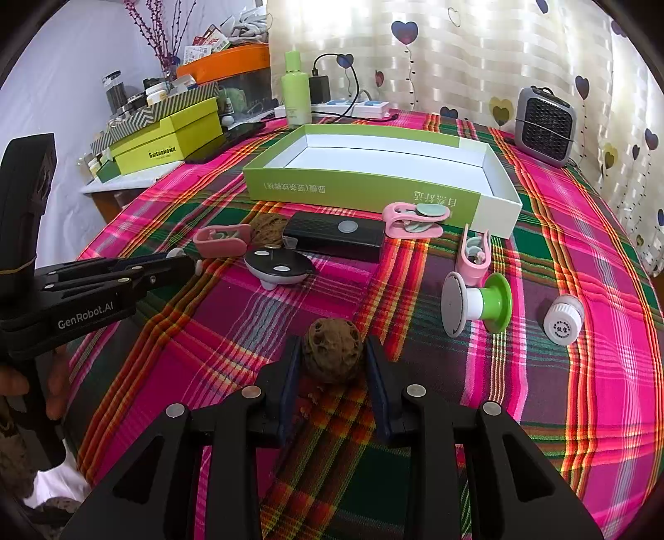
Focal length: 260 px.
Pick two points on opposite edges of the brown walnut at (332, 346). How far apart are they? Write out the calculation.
Real size ≈ 3.0 cm
Opposite edges: (330, 384), (335, 318)
Apparent size = sqrt((335 - 330)^2 + (384 - 318)^2) = 66 px
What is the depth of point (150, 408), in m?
0.108
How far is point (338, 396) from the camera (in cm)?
11.3
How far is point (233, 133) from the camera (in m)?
0.400
